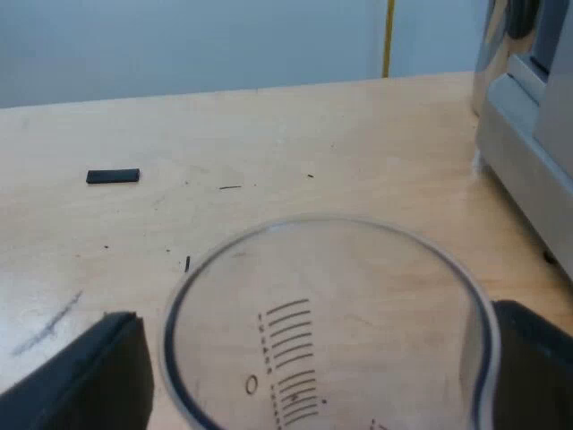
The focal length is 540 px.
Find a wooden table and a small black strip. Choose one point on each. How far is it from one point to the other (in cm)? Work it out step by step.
Wooden table: pixel (269, 144), depth ≈ 36.2 cm
Small black strip: pixel (112, 176), depth ≈ 33.8 cm
Gap across the image ≈ 9.9 cm
Depth gap = 36.2 - 33.8 = 2.4 cm
Distance = sqrt(gap across the image^2 + depth gap^2) = sqrt(9.9^2 + 2.4^2) = 10.2 cm
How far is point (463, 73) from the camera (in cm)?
43.5
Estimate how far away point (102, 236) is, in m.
0.291
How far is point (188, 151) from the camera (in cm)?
35.9
